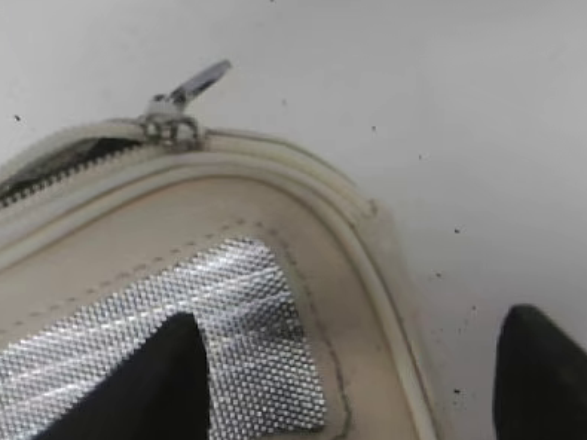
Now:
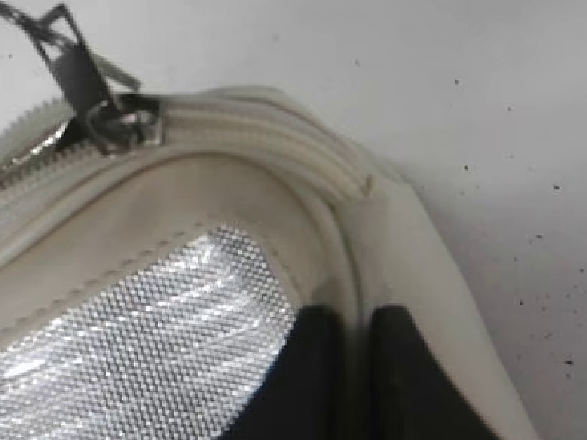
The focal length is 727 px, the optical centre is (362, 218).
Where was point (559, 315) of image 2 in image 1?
[458, 349]
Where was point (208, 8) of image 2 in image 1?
[157, 45]
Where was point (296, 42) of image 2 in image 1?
[237, 84]
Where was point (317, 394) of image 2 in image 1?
on the gripper
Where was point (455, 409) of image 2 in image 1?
on the gripper
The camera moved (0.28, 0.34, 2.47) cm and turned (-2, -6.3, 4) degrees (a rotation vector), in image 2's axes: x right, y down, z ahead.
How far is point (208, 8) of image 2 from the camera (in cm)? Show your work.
Same point in image 1: (157, 45)
Lens distortion: small
With the camera's turn undone = (157, 45) rotated by (2, 6.3, -4) degrees = (227, 34)
Disparity in y = 34 - 8 = 26 px
Pixels from centre = 34 - 218 = -184 px
Depth = (focal length * move down - pixels from centre * move ahead) / disparity = (727 * 0.34 - (-184) * 2.47) / 26 = (247.18 - (-454.48)) / 26 = 701.66 / 26 = 27.0 cm
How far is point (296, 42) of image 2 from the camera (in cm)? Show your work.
Same point in image 1: (237, 84)
Lens distortion: small
With the camera's turn undone = (237, 84) rotated by (2, 6.3, -4) degrees = (308, 66)
Disparity in y = 66 - 42 = 24 px
Pixels from centre = 66 - 218 = -152 px
Depth = (focal length * move down - pixels from centre * move ahead) / disparity = (727 * 0.34 - (-152) * 2.47) / 24 = (247.18 - (-375.44)) / 24 = 622.62 / 24 = 25.9 cm
